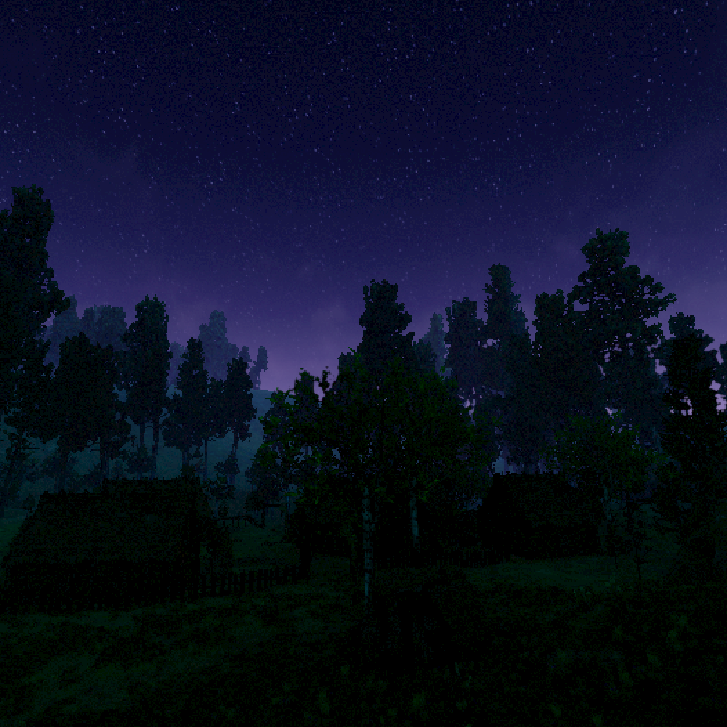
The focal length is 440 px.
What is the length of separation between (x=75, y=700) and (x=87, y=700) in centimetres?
41

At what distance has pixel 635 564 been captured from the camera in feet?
133

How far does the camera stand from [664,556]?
145 feet

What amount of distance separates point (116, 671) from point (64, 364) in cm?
7367

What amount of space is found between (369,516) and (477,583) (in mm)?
17318

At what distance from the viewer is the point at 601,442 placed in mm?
46374

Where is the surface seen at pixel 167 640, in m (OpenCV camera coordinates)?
(-8.63, 12.20, 18.52)

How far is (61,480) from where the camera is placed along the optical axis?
2734 inches

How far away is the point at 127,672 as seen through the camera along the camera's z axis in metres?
15.7

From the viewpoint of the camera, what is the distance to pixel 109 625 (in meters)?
20.9

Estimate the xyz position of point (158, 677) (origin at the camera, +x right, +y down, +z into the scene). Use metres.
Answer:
(-7.37, 11.26, 15.00)

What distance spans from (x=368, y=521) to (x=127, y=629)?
13.6 meters

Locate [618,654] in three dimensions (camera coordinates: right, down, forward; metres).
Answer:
(5.46, 6.30, 9.68)

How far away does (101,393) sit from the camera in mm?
73454

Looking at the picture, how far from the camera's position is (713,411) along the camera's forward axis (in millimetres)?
52630

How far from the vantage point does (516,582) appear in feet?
111

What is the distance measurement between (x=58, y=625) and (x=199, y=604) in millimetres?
6923
